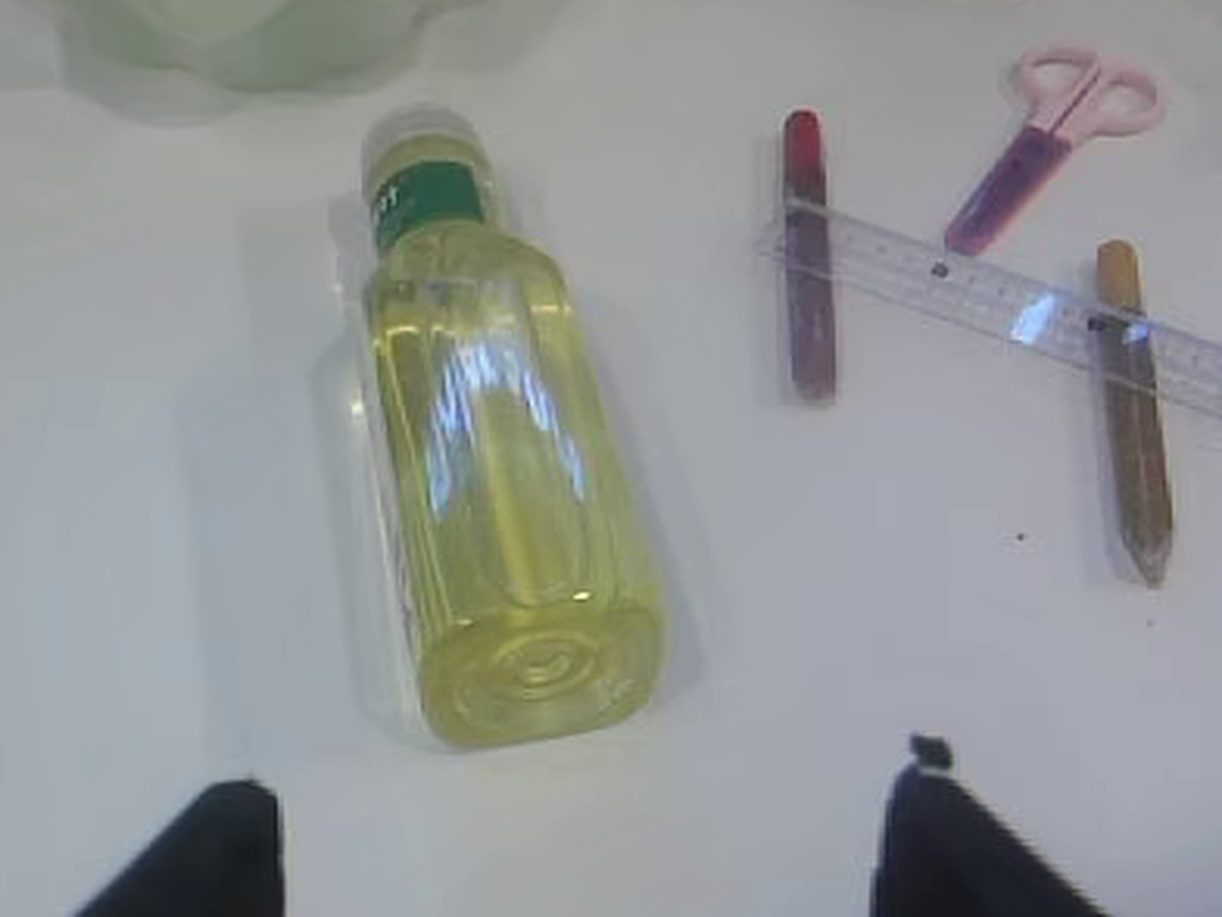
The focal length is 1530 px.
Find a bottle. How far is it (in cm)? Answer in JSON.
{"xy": [531, 584], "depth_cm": 36.4}
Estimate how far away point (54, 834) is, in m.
0.378
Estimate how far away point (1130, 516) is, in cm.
43.5
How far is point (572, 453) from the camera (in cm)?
39.1
